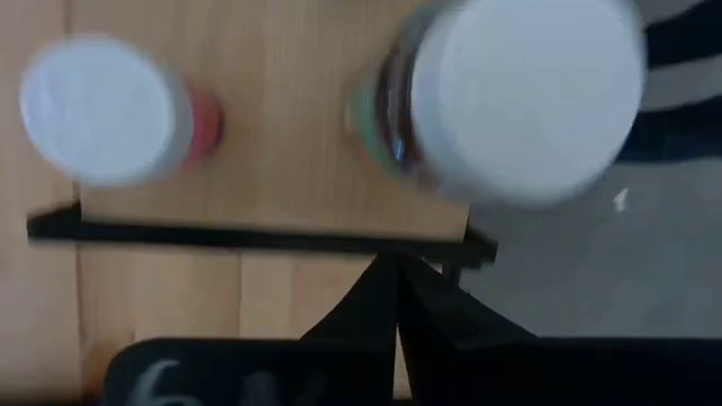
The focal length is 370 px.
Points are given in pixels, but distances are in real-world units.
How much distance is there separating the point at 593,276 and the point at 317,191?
142.8 cm

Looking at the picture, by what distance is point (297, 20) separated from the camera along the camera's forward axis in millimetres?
178

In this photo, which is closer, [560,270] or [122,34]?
[122,34]

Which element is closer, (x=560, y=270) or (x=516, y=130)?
(x=516, y=130)

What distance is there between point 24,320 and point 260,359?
414mm

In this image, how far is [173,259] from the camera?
33.2 centimetres

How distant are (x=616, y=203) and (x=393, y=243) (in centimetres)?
135.5

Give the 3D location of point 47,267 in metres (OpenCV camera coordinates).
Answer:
(-0.273, 0.053, 0.313)

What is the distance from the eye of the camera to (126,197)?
0.585 feet

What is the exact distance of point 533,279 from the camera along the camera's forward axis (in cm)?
126.0

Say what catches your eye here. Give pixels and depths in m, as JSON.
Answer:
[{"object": "pink bottle", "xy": [102, 107], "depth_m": 0.102}, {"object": "green-labelled bottle", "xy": [525, 96], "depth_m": 0.086}]

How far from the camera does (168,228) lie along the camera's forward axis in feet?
0.59

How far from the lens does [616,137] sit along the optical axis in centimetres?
9.2

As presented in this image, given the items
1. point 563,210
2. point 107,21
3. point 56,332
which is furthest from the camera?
point 563,210

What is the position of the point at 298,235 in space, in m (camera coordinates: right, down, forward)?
(-0.035, 0.016, 0.199)

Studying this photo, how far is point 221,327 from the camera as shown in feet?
1.16

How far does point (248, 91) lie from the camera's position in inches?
7.09

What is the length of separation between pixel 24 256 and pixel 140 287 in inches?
3.68
